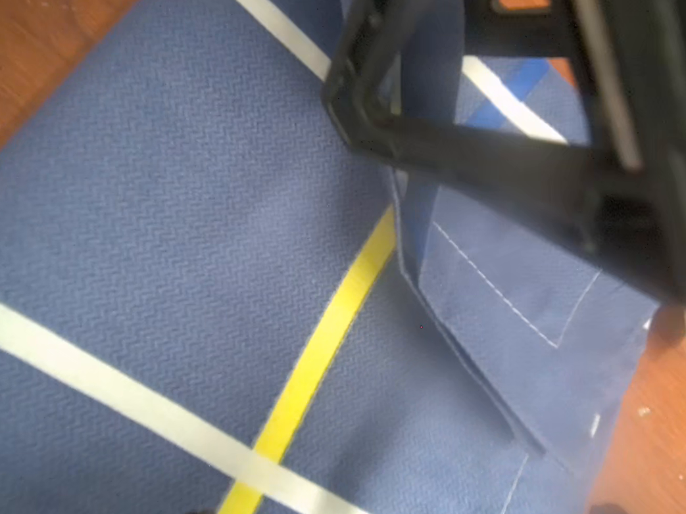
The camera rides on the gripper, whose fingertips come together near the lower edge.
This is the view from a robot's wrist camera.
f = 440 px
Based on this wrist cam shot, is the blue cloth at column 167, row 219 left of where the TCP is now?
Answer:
yes
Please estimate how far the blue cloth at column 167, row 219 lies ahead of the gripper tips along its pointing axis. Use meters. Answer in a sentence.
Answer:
The forward distance from the fingertips along the gripper's axis to the blue cloth at column 167, row 219 is 0.062m.
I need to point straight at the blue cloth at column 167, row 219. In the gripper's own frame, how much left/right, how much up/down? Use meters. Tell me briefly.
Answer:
Shift 0.073m left and 0.038m up.
